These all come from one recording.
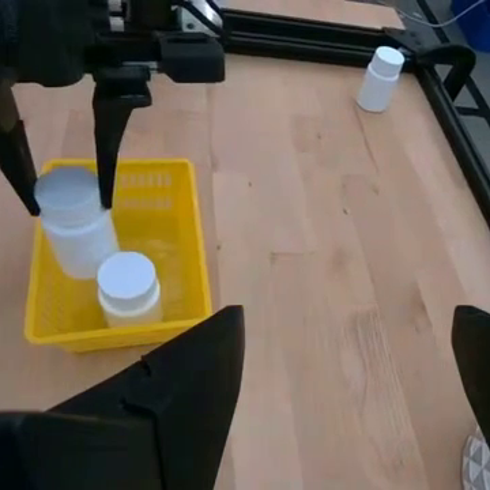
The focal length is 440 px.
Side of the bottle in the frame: left.
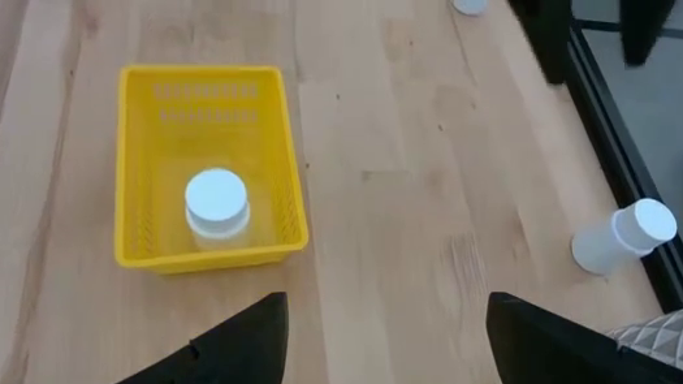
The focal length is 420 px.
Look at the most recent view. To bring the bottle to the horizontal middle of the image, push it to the left.
